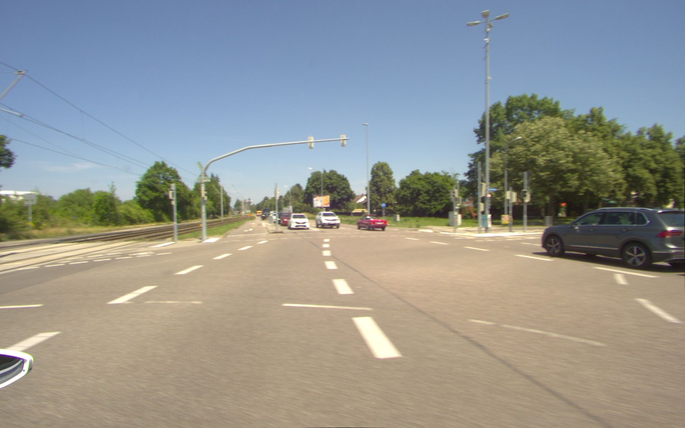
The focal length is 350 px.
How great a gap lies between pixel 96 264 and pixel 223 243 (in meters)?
6.80

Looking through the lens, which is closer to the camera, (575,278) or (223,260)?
(575,278)

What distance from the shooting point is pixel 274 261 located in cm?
1084

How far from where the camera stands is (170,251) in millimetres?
14883

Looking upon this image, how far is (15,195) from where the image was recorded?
107 feet

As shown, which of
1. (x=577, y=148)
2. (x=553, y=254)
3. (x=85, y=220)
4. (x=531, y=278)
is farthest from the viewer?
(x=85, y=220)

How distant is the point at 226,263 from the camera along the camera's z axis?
10.7 metres

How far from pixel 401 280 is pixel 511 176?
41781 millimetres

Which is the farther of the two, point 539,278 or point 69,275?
point 69,275

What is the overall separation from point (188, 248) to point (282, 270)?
8592 millimetres

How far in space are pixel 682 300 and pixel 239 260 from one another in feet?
34.5

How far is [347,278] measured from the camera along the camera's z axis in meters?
8.05

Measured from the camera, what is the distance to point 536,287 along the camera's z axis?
7063 millimetres

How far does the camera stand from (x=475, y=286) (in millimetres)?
7131

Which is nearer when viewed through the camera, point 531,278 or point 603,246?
point 531,278

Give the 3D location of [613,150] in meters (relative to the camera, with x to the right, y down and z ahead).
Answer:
(32.61, -8.09, 42.24)

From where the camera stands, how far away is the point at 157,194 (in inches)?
2374

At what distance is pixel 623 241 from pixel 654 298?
4.34 meters

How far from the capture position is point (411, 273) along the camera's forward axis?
8745mm

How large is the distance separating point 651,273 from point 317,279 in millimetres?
8484

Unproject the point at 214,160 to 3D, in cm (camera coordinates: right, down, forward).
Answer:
(-811, -365, 2210)

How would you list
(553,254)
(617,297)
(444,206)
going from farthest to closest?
(444,206)
(553,254)
(617,297)

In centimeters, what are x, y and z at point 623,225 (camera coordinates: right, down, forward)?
(789, 14, 986)
